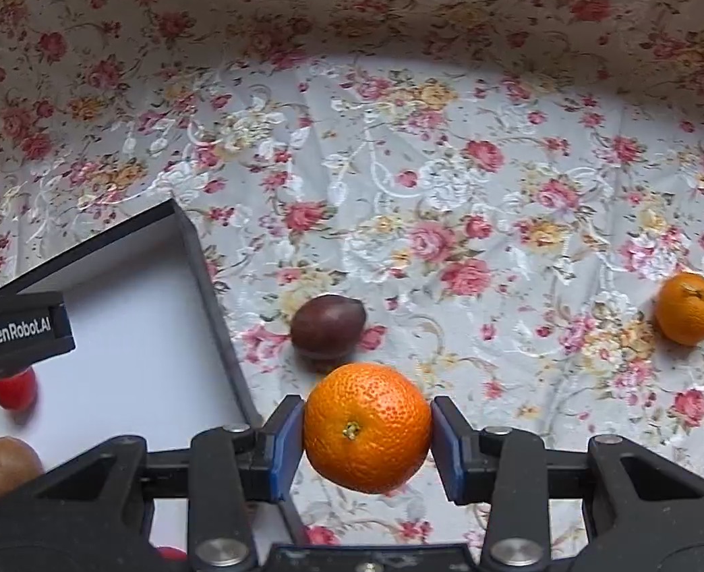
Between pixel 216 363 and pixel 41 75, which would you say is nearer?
pixel 216 363

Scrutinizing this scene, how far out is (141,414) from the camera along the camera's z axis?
269mm

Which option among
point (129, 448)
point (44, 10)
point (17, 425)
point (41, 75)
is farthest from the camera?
point (41, 75)

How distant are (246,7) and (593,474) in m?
0.39

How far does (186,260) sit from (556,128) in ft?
0.86

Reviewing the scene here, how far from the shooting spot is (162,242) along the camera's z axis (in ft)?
0.95

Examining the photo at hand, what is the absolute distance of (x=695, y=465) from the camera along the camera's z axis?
23.1cm

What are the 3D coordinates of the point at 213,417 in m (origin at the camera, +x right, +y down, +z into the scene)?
(-0.077, 0.073, 0.266)

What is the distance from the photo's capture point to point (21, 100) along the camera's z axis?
0.34m

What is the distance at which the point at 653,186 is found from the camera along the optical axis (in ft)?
0.98

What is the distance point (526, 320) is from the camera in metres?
0.28

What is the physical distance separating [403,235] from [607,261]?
12.9cm

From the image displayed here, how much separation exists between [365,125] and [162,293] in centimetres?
17.4

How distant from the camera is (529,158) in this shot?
1.029ft

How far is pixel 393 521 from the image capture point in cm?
24.2

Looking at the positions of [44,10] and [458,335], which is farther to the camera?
[44,10]

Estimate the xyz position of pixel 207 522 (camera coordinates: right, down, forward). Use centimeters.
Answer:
(-2.0, 3.3, 6.3)

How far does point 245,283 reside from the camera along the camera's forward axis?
0.30 meters

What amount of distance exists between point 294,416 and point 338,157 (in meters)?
0.24

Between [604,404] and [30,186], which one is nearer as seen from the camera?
[604,404]

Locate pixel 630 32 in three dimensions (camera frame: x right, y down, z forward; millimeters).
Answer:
(203, -188, 295)

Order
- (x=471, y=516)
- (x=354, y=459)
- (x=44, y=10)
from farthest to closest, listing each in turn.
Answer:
(x=44, y=10) → (x=471, y=516) → (x=354, y=459)

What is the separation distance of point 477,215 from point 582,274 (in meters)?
0.07
